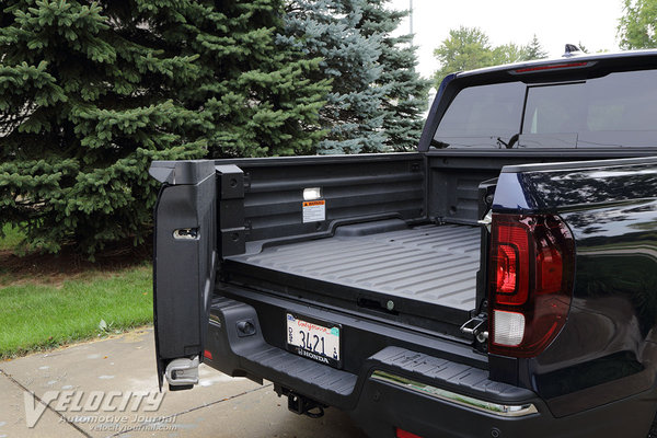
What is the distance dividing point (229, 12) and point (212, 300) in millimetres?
5975

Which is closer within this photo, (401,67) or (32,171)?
(32,171)

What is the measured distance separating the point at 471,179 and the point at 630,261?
2.25 metres

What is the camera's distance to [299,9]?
388 inches

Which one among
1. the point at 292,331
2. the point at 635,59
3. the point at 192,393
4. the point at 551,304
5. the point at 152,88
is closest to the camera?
the point at 551,304

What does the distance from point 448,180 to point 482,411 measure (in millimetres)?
2806

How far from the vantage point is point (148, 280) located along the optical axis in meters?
6.99

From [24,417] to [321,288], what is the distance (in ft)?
7.43

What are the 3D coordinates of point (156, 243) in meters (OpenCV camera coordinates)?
(-0.71, 0.10, 2.46)

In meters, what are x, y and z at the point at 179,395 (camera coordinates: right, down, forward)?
(-1.02, 1.21, 4.07)

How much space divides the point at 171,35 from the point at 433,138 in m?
4.41

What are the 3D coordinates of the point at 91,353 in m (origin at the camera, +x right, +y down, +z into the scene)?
(-1.94, 1.10, 4.87)

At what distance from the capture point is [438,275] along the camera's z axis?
289cm

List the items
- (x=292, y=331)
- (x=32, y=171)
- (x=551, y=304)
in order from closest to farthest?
1. (x=551, y=304)
2. (x=292, y=331)
3. (x=32, y=171)

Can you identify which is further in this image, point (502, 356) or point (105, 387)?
point (105, 387)

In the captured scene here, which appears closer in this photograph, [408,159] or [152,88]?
[408,159]

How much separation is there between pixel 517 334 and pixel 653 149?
1.84 meters

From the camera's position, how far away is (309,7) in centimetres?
970

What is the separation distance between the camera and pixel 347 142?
9.86 metres

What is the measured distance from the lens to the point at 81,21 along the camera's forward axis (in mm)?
6238

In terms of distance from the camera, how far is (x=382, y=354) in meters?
2.36

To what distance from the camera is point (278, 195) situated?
3.58m

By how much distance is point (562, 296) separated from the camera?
79.5 inches
